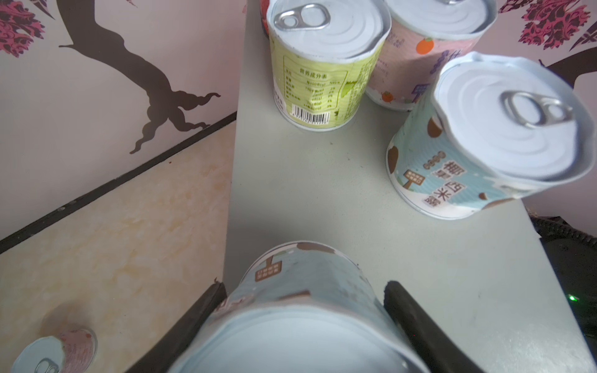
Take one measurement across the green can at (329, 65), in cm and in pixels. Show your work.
Real size ≈ 6.5 cm
Edge pixels: (272, 65), (374, 65)
Apparent size = 374 - 272 = 102 px
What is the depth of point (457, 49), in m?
0.13
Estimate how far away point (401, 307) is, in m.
0.08
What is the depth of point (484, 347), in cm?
11.8
